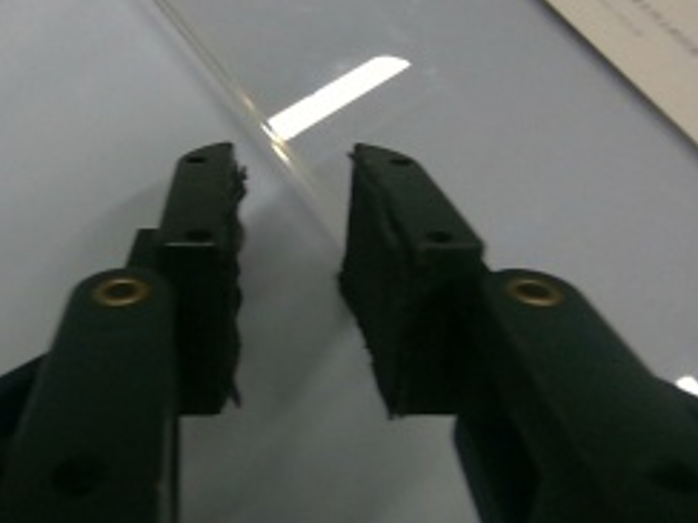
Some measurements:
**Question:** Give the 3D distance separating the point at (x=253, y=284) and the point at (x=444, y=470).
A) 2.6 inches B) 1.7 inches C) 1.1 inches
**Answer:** B) 1.7 inches

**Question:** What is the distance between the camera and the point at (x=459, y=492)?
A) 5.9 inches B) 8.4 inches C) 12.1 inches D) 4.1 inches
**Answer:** D) 4.1 inches

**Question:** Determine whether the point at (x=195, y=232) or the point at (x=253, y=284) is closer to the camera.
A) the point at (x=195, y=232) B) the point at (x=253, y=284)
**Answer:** A) the point at (x=195, y=232)

